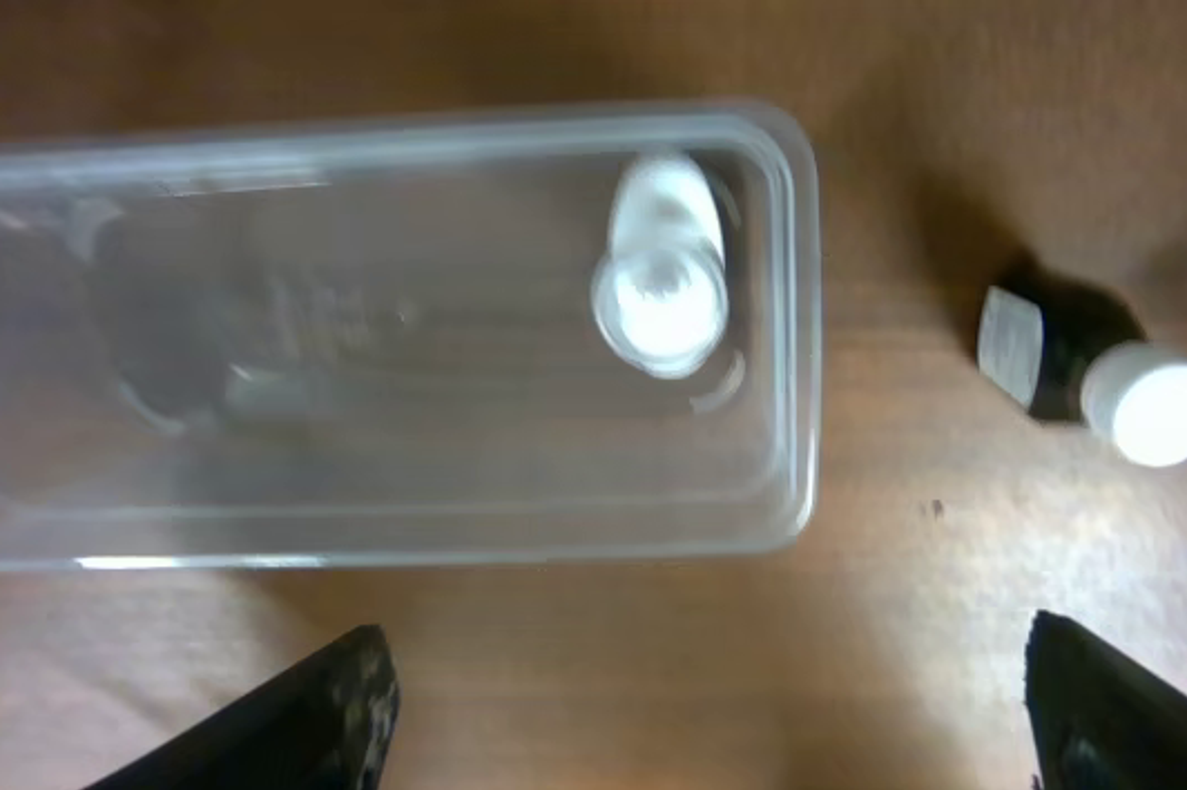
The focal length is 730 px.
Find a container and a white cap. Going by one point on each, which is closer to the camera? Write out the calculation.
Container: at (304, 380), depth ~ 32.6 cm
White cap: at (1147, 391), depth ~ 19.7 cm
Depths: 19.7 < 32.6
Closer to the camera: white cap
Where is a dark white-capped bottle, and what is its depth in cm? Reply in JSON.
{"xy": [1069, 355], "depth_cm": 22.7}
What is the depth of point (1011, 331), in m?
0.264
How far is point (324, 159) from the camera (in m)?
0.295
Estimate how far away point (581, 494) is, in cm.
33.9
